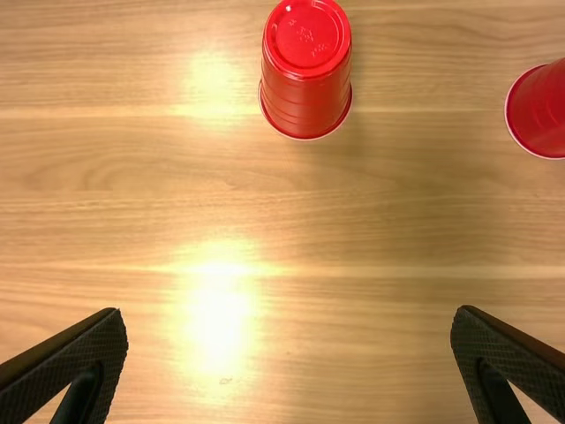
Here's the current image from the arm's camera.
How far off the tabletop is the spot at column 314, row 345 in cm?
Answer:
0.0
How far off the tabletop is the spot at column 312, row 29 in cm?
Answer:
11.0
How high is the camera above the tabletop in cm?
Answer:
34.8
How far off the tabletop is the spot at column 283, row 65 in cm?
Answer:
10.8
